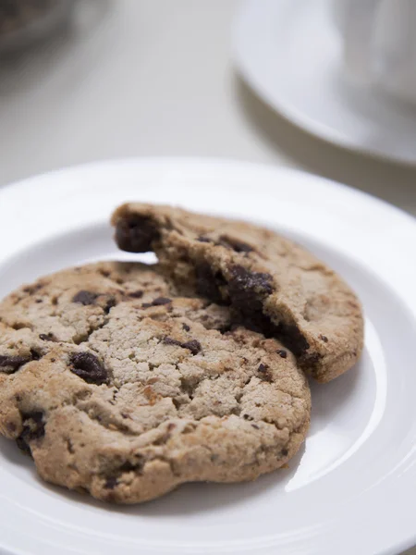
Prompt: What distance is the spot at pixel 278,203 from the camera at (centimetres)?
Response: About 31.6 centimetres.

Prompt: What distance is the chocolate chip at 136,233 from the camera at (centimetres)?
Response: About 28.3 centimetres.

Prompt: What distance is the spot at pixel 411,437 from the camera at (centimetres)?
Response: About 25.3 centimetres.

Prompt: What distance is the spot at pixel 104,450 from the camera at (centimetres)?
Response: About 23.4 centimetres.

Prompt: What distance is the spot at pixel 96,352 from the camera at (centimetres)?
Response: About 25.5 centimetres.

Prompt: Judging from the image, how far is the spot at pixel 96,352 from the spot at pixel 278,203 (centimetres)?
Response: About 8.5 centimetres.

